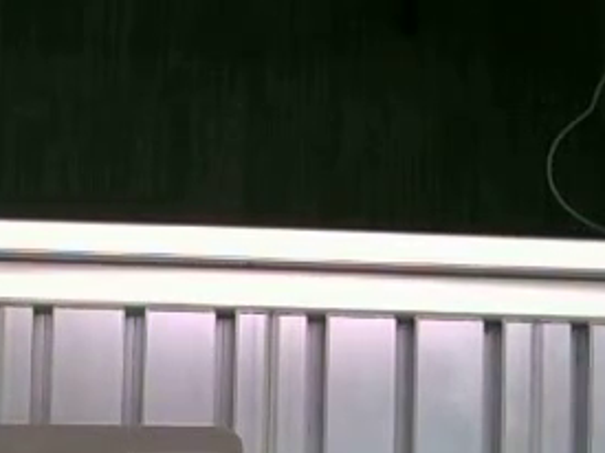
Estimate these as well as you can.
- Camera-to-pixel [177, 174] range in m?
- Roughly 1.21 m
- More than 0.59 m between the camera and pixel [64, 284]? Write 1 for yes and 0 for no.
- 0
- Please tell me the depth of pixel [575, 225] as seen from the camera. Use m.
- Roughly 1.31 m
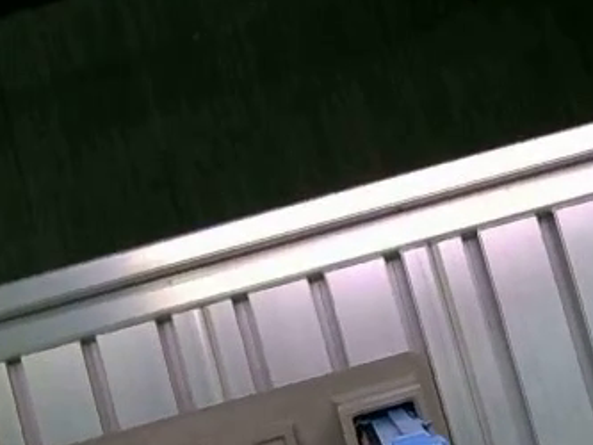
- Camera-to-pixel [301, 312] range in m?
- Roughly 0.35 m
- More than 0.92 m between the camera and pixel [154, 132]? Write 1 for yes and 0 for no.
- 1
- Please tell me the depth of pixel [339, 269] as seen from the camera. Use m.
- Roughly 0.35 m
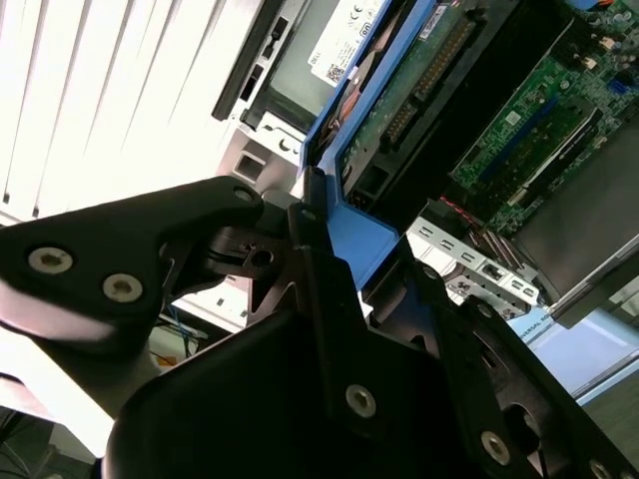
- Camera-to-pixel [620, 326] range in m?
- Roughly 0.53 m
- More than 0.089 m between the camera and pixel [179, 370]? Write 1 for yes and 0 for no.
- 0
- Please tell me the depth of pixel [91, 53] as seen from the camera. Use m.
- Roughly 0.43 m
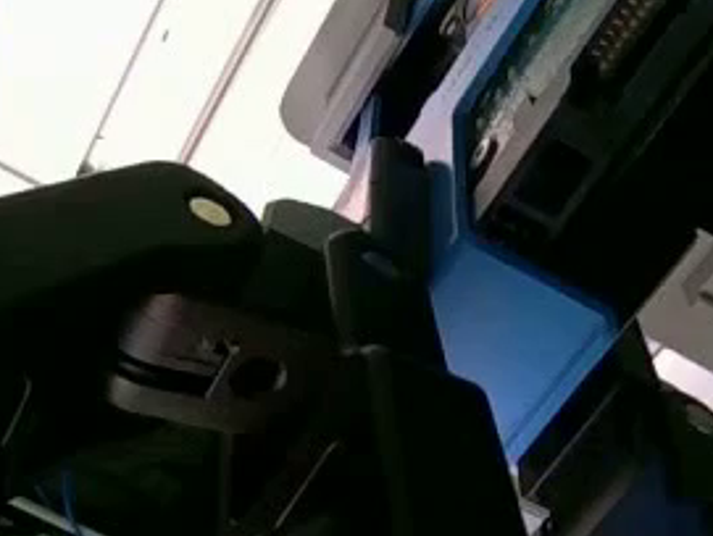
- Camera-to-pixel [622, 177] range in m?
- Roughly 0.11 m
- More than 0.5 m between the camera and pixel [69, 95]? Write 1 for yes and 0 for no.
- 0
- Please tell me the depth of pixel [85, 40] as seen from the camera. Use m.
- Roughly 0.27 m
